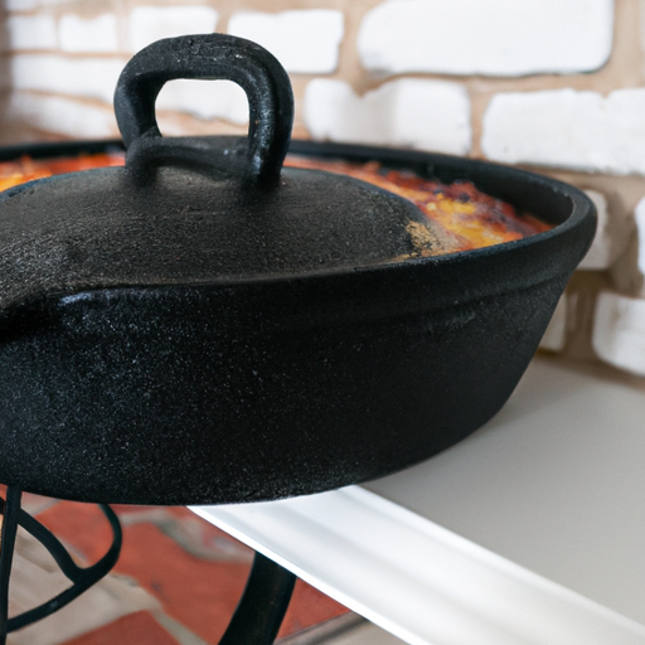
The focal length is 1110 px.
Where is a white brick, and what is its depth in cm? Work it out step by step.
Pixel: (391, 114)
Edges: (304, 108), (469, 120)
Size in the image = √((469 - 304)² + (120 - 108)²) = 165 px
Real size ≈ 18.5 cm
Depth = focal length × real size / size in the image = 1110 × 18.5 / 165 = 124.5 cm
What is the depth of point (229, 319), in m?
0.70
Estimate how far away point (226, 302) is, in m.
0.69
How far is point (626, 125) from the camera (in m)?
1.02
